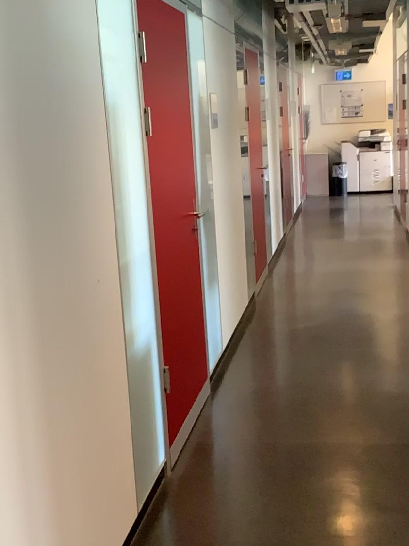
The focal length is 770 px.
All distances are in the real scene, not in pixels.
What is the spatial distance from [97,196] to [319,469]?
1.63 meters

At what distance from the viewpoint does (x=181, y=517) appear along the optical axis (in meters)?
3.13

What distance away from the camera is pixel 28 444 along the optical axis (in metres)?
2.08

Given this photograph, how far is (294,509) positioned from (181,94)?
2050 millimetres

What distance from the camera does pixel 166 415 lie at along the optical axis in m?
3.57

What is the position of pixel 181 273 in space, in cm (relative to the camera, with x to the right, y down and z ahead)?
(-11, 0, 382)

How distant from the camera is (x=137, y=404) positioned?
3057 mm

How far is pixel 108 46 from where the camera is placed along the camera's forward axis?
2.78 meters

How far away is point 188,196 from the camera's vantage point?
396 cm

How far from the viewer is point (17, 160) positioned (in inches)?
79.3

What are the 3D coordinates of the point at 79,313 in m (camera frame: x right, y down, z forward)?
(-0.39, 0.12, 2.47)

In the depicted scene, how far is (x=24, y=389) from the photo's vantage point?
2060 mm

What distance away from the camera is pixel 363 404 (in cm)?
414

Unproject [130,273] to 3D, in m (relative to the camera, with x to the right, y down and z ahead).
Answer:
(-0.28, 0.00, 2.98)
